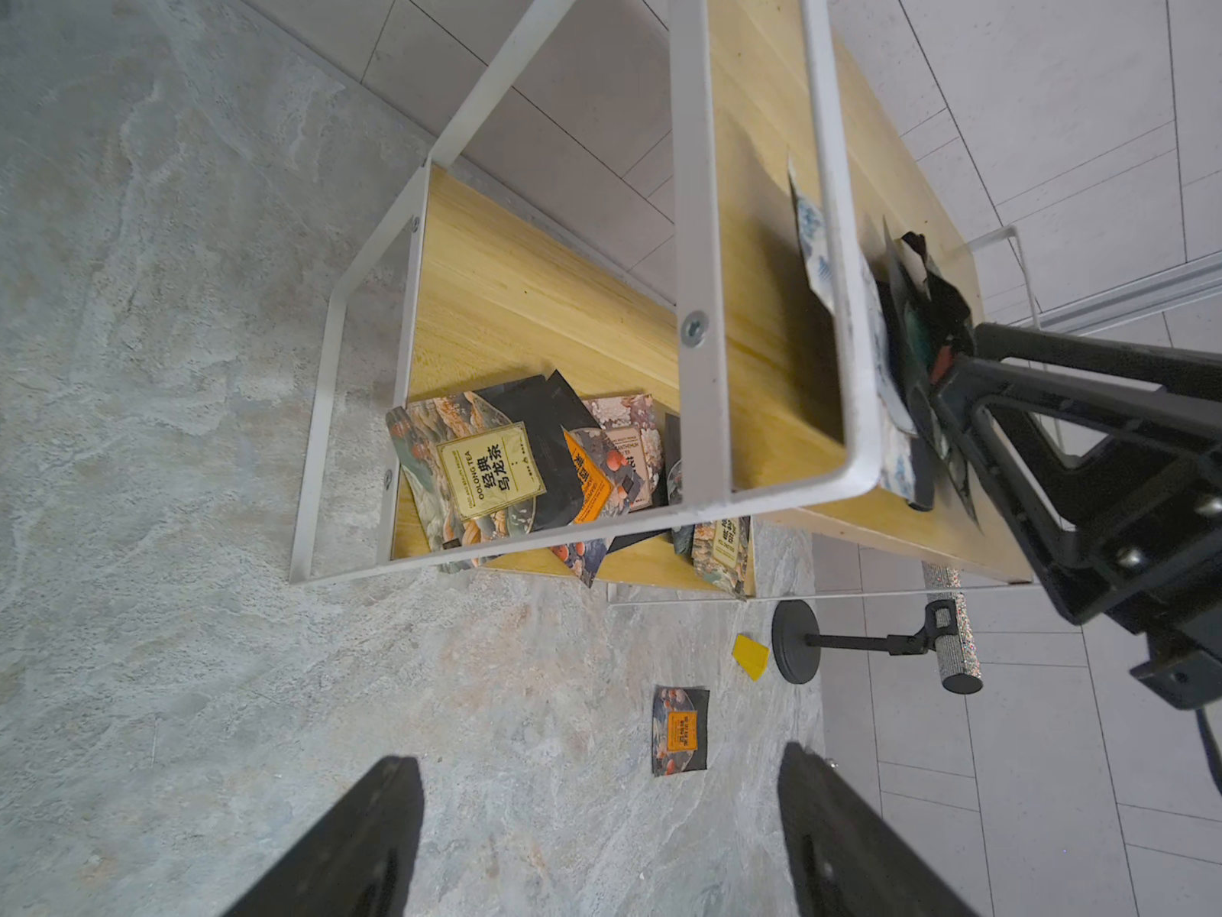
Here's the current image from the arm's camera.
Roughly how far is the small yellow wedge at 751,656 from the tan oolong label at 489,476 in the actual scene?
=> They're about 50.7 centimeters apart.
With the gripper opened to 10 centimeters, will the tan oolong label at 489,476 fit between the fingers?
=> Yep.
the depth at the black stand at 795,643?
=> Roughly 70.0 centimeters from the viewpoint.
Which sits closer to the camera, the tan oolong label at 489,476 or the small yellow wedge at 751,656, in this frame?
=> That would be the tan oolong label.
